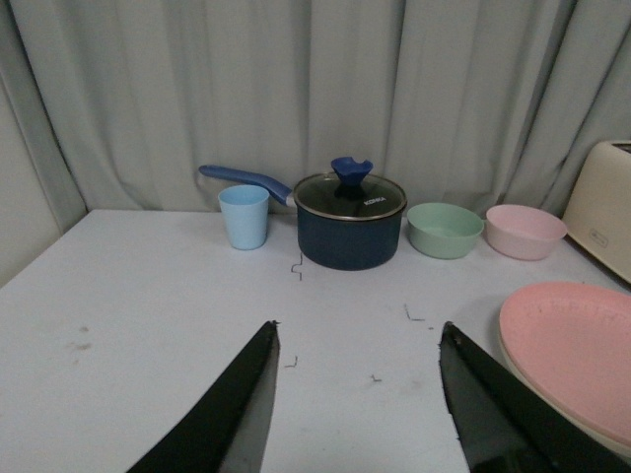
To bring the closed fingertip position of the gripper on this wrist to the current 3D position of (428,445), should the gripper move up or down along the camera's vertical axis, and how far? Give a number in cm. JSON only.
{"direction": "down", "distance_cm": 16.2}

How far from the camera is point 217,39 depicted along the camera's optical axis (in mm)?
538

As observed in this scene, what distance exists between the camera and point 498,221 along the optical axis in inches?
26.50

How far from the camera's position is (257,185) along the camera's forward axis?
0.633m

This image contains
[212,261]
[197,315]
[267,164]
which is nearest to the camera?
[197,315]

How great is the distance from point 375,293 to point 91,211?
0.548m

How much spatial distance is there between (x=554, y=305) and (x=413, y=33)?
0.399m

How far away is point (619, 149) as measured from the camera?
23.28 inches

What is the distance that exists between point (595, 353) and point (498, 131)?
357mm

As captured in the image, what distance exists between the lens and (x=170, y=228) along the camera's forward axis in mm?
677

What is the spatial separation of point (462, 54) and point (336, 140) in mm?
215

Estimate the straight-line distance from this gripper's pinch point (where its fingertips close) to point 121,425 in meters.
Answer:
0.359

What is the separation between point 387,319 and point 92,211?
577 millimetres

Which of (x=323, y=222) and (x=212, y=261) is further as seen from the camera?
(x=212, y=261)

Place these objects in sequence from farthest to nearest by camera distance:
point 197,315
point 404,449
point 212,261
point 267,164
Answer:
point 267,164, point 212,261, point 197,315, point 404,449

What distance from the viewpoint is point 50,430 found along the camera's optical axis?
36.1 centimetres

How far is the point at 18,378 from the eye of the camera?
1.343ft

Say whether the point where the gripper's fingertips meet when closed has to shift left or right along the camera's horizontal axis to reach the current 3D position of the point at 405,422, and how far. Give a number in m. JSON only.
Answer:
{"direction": "right", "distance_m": 0.077}

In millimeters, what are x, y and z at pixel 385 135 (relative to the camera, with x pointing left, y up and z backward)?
(-113, 170, -627)

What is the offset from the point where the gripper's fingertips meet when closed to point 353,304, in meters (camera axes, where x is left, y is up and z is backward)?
(-0.041, -0.061, -0.416)

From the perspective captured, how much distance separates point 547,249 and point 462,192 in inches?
6.54

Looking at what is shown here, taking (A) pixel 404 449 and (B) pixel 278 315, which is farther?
(B) pixel 278 315

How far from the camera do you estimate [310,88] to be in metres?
0.576

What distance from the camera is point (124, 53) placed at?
1.823ft

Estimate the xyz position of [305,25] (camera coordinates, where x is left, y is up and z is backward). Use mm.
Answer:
(14, 299, -538)

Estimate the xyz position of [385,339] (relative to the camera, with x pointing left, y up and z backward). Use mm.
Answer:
(-82, -115, -465)

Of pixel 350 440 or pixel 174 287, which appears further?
pixel 174 287
